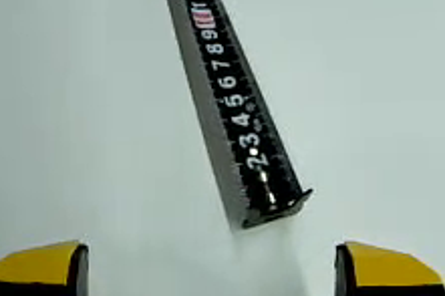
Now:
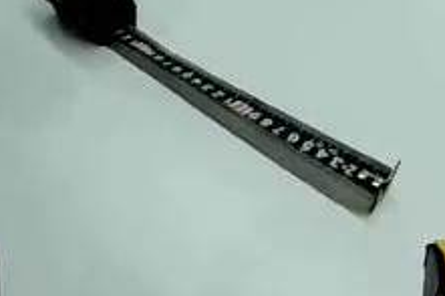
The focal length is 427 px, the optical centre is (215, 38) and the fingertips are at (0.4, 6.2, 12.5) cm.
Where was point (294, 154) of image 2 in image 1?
[213, 102]
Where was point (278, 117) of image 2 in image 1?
[232, 50]
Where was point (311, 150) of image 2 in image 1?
[234, 107]
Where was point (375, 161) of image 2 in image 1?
[291, 171]
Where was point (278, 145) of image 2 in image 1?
[205, 83]
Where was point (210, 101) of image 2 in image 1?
out of view
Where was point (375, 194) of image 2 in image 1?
[261, 210]
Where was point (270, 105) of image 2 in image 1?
[235, 33]
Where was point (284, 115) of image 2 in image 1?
[240, 52]
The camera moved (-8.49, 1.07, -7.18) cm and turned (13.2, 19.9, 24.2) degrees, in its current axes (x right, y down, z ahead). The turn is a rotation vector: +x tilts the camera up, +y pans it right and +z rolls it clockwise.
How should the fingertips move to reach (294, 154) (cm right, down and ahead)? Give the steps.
Same point in image 1: (213, 102)
Lens distortion: small
With the camera's turn undone = (213, 102) rotated by (-13.2, -19.9, -24.2) degrees = (110, 240)
Disparity in x = 110 − 294 = -184 px
Pixels from centre = 110 − 215 = -105 px
Depth = (focal length × move right − pixels from centre × move ahead) ÷ disparity = (427 × (-8.49) − (-105) × (-7.18)) ÷ (-184) = (-3625.23 − 753.9) ÷ (-184) = -4379.13 ÷ (-184) = 23.8 cm
Right of the camera ≈ 4.6 cm
Down from the camera ≈ 6.7 cm
Offset = (right, down, depth) − fingertips = (4.6, 6.7, 23.8) − (0.4, 6.2, 12.5) = (4.2, 0.5, 11.3) cm
Is that point where the fingertips would close? no
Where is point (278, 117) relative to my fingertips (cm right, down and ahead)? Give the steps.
Same point in image 1: (232, 50)
Lens distortion: small
With the camera's turn undone = (232, 50) rotated by (-13.2, -19.9, -24.2) degrees = (107, 176)
Disparity in x = 107 − 278 = -171 px
Pixels from centre = 107 − 215 = -108 px
Depth = (focal length × move right − pixels from centre × move ahead) ÷ disparity = (427 × (-8.49) − (-108) × (-7.18)) ÷ (-171) = (-3625.23 − 775.44) ÷ (-171) = -4400.67 ÷ (-171) = 25.7 cm
Right of the camera ≈ 3.9 cm
Down from the camera ≈ 4.9 cm
Offset = (right, down, depth) − fingertips = (3.9, 4.9, 25.7) − (0.4, 6.2, 12.5) = (3.5, -1.3, 13.2) cm
Is that point where the fingertips would close? no
